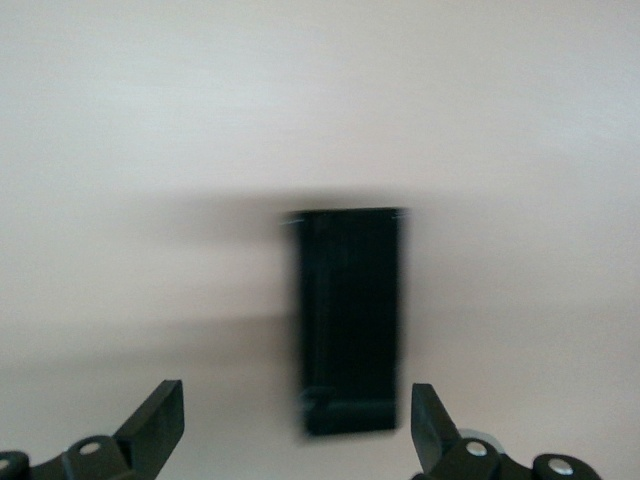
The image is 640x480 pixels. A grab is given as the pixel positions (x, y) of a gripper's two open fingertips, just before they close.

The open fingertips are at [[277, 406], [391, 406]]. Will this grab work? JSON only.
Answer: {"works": false, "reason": "off_balance"}

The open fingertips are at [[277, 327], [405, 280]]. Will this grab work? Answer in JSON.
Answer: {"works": true}

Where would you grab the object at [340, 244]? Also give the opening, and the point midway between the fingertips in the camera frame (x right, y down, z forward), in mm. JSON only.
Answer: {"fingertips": [[278, 319], [404, 311]], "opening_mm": 84, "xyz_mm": [13, 46, 255]}

